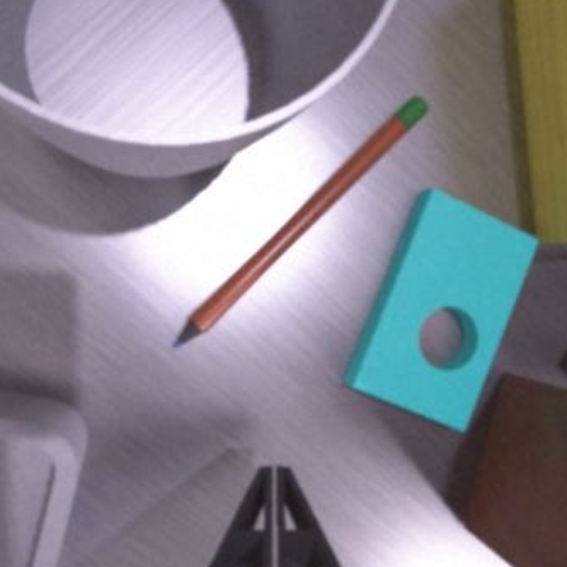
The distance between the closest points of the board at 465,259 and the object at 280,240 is 2 centimeters.
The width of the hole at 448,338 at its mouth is 2 centimeters.
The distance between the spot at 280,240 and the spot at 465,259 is 6 centimeters.
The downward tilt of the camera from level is 77 degrees.
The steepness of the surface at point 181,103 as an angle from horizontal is 0 degrees.
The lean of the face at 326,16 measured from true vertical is 5 degrees.
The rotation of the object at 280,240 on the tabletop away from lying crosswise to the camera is 44 degrees.
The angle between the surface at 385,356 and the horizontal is 0 degrees.
